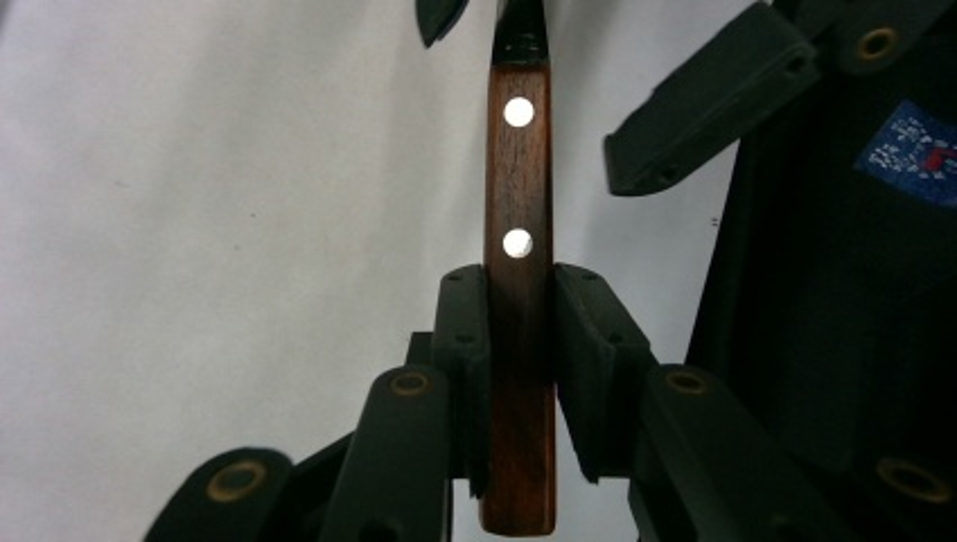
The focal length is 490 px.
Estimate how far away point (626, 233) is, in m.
0.158
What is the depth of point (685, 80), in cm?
10.0
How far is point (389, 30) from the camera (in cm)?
14.9
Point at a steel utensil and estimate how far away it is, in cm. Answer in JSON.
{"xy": [520, 281], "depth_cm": 8.9}
